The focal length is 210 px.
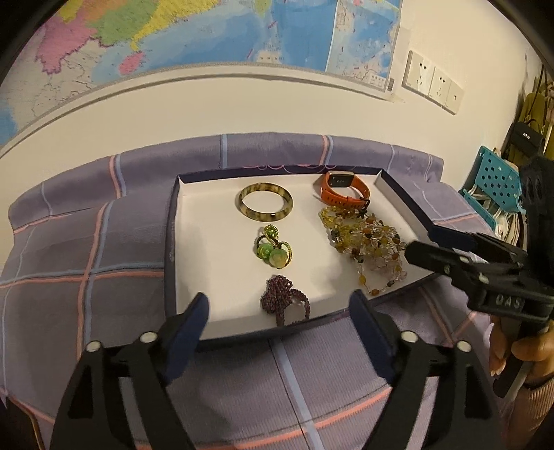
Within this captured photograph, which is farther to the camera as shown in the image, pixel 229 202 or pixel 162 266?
pixel 229 202

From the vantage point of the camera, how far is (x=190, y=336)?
8.1 cm

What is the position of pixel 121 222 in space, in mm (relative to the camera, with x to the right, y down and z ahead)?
(-180, -19, 196)

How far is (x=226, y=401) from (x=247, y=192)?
0.217 m

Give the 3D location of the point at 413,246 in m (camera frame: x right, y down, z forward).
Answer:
(0.103, 0.005, 0.138)

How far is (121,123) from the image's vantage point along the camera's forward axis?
20.7 cm

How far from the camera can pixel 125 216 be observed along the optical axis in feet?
0.665

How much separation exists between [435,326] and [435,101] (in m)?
0.484

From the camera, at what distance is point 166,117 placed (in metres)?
0.233

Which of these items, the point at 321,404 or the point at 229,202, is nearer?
the point at 321,404

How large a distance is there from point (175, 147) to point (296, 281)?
0.244 metres

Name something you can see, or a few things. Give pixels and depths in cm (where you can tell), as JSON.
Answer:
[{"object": "teal perforated basket", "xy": [491, 187]}, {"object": "mottled bangle", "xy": [265, 203]}, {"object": "orange watch", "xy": [342, 188], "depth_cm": 28.4}, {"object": "purple bead bracelet", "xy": [282, 299]}, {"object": "purple plaid cloth", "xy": [86, 262]}]

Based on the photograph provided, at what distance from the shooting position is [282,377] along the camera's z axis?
12.7cm

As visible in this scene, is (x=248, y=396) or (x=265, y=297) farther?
(x=265, y=297)

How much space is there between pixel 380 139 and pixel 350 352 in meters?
0.401

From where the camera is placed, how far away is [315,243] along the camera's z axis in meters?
0.213

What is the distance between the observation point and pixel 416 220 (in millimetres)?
247

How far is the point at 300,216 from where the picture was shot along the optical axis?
236 millimetres
